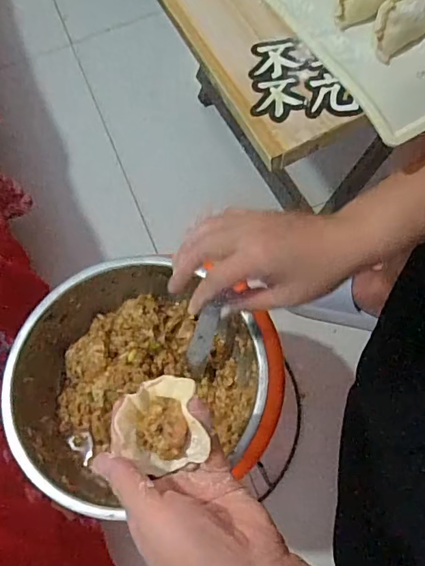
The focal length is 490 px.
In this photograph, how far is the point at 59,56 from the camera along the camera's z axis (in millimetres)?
1159

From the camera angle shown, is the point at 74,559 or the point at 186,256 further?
the point at 74,559

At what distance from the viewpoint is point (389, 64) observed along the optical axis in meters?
0.343

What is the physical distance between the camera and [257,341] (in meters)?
0.439

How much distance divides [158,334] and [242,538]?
25.7 centimetres

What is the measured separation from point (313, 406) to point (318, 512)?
0.521 ft

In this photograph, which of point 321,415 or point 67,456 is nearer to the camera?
point 67,456

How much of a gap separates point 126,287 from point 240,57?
0.244 meters

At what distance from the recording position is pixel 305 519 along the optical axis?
0.714 metres

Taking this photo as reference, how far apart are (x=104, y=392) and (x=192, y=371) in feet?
0.283

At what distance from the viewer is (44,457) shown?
43.7cm

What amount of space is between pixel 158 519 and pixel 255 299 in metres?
0.174

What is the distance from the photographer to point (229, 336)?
0.482 metres

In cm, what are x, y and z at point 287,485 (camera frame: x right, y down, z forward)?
(11.6, 31.4, 73.1)

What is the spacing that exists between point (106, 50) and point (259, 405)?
100.7cm

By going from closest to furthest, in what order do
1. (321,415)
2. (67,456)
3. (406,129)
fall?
1. (406,129)
2. (67,456)
3. (321,415)

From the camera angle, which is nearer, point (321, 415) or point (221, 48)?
point (221, 48)

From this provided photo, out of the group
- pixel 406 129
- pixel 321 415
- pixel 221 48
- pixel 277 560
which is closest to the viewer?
pixel 277 560

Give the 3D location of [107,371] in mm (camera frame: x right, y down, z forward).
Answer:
(-98, 87, 474)

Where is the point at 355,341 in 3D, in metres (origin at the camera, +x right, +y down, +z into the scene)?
(0.242, 0.102, 0.810)

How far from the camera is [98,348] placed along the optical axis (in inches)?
18.97

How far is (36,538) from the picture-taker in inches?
19.59

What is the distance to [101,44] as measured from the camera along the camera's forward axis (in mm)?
1155
